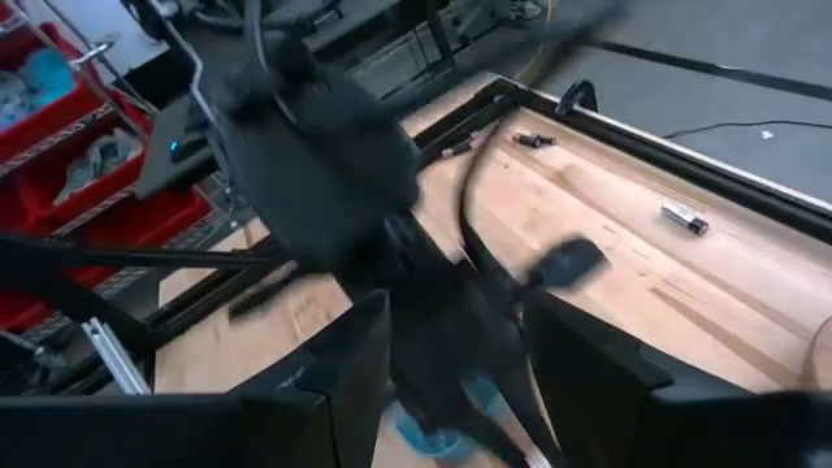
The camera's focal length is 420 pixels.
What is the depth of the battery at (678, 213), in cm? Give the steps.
True span ≈ 5.2 cm
Opposite edges: (663, 204), (706, 229)
Apparent span = √((706 − 663)² + (229 − 204)²) = 50 px
Depth = focal length × true span ÷ apparent span = 420 × 5.2 ÷ 50 = 43.7 cm
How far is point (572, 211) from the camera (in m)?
0.53
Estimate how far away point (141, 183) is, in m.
1.03
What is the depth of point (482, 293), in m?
0.17
